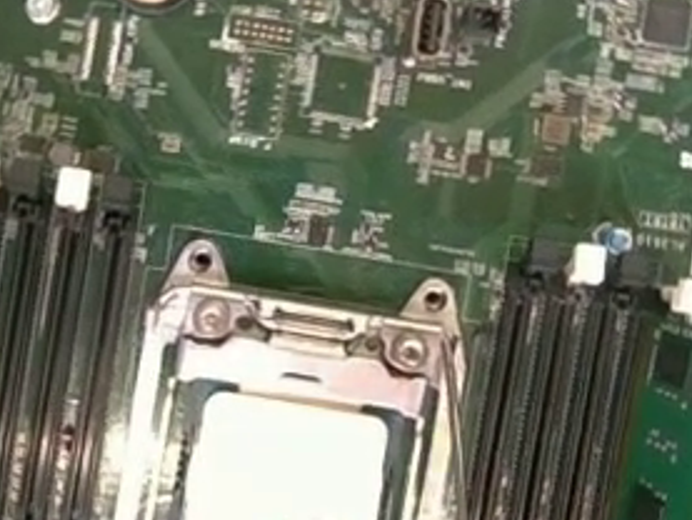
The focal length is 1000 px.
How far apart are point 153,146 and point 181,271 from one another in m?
0.030

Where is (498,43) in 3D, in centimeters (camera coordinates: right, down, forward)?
(3.6, -5.1, 23.5)

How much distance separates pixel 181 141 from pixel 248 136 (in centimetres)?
1.6

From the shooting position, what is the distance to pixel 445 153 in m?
0.235

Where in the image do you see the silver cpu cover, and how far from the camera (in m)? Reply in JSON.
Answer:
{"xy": [151, 446], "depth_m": 0.232}

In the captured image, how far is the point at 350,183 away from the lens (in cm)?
23.4

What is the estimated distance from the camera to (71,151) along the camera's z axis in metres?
0.225

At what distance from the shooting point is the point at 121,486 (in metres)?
0.233

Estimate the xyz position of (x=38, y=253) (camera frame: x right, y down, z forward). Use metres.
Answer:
(-0.071, -0.001, 0.225)

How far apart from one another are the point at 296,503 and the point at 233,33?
4.31 inches

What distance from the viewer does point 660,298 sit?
0.232 meters

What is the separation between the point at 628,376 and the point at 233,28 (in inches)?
4.85

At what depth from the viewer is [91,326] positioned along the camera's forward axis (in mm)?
228

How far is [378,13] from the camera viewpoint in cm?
23.1

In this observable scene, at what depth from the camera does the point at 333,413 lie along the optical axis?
0.229 meters
